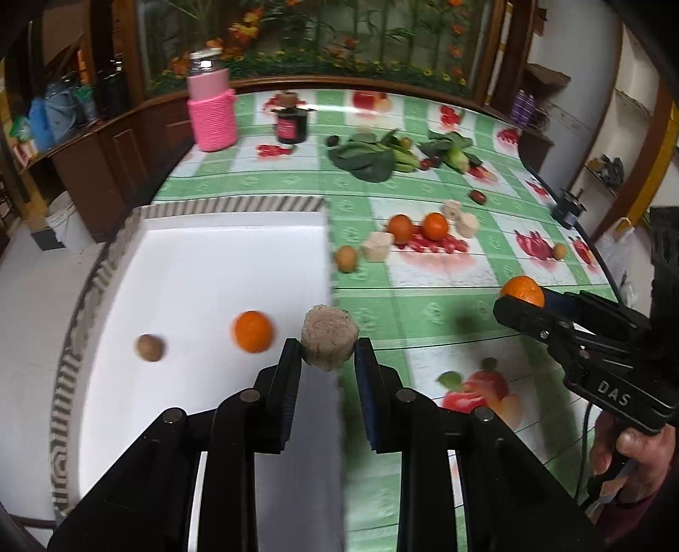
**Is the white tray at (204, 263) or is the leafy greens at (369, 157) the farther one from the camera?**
leafy greens

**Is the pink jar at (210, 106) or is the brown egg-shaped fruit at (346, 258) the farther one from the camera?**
pink jar

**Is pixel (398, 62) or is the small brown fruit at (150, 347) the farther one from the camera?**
pixel (398, 62)

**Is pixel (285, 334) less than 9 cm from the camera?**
no

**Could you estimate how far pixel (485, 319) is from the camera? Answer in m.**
0.220

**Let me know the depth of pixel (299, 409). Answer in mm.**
165

